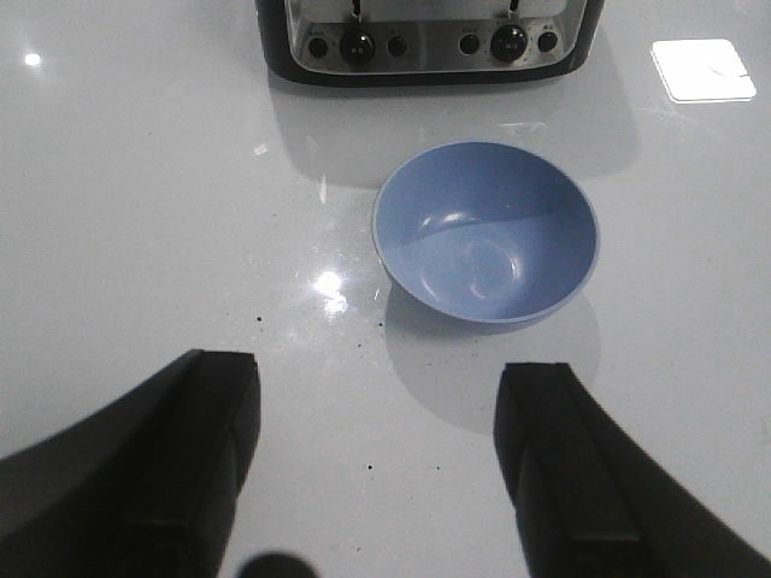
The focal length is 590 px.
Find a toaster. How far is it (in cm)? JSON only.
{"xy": [333, 42], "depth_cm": 44.7}
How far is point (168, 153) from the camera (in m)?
0.45
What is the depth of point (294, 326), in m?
0.37
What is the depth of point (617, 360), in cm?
36.4
